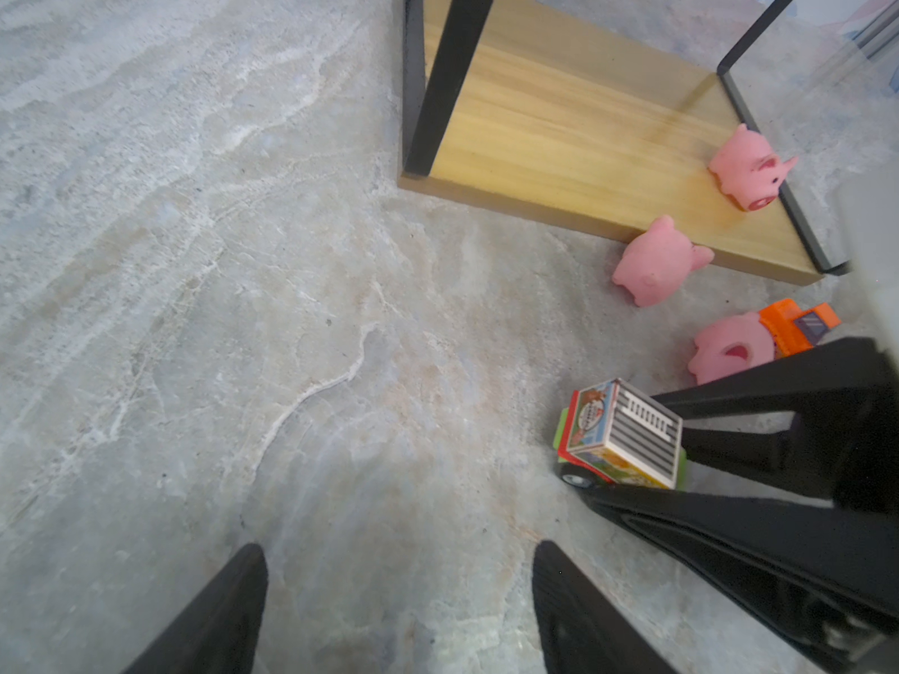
Q1. how far left right up down to get on the pig at (751, 172)
A. right: 223 millimetres; down: 72 millimetres
B. left: 223 millimetres; down: 72 millimetres
C. right: 223 millimetres; up: 72 millimetres
D. left: 223 millimetres; up: 72 millimetres
A1. C

Q2. how far is the pig at (751, 172) in front of gripper along the direction its pointing
A. 418 millimetres
B. 90 millimetres
C. 903 millimetres
D. 193 millimetres
A2. D

